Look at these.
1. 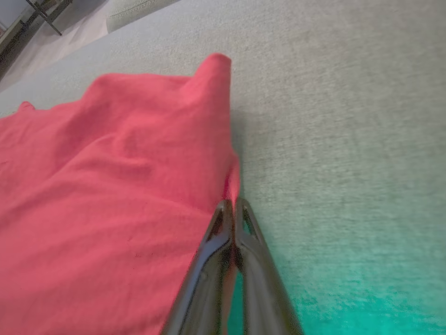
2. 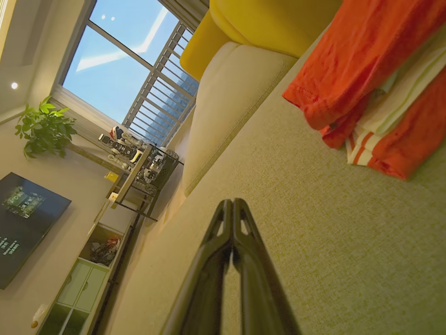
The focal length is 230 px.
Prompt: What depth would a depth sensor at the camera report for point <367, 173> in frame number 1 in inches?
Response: 4.2 in

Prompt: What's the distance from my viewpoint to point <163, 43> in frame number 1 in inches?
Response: 9.5 in

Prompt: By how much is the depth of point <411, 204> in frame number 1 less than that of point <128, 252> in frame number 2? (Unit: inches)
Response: 101.7 in

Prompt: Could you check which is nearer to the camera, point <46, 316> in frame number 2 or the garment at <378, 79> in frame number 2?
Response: the garment at <378, 79> in frame number 2

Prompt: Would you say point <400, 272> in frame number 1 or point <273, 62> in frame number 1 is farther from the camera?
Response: point <273, 62> in frame number 1

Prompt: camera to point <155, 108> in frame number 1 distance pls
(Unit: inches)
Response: 4.9 in

